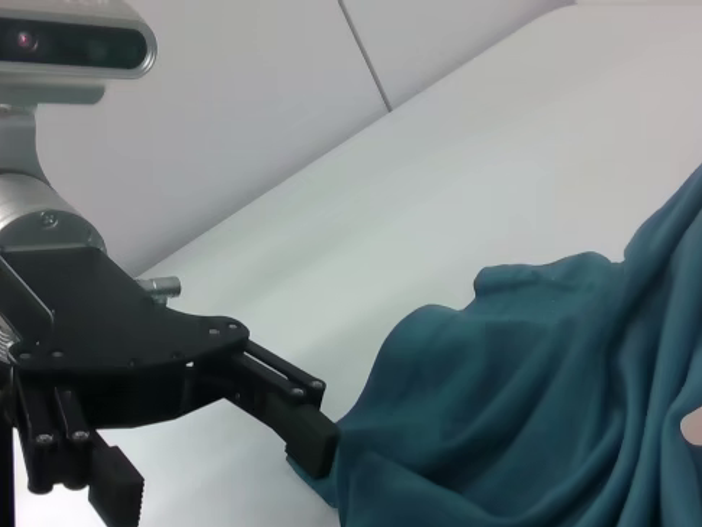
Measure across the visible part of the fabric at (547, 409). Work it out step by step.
Physical span ≈ 15.1 cm
Edge pixels: (353, 409), (694, 409)
Apparent span = 694 - 353 = 341 px
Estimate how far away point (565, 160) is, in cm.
54.8
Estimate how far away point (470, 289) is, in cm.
48.1
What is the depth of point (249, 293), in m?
0.648
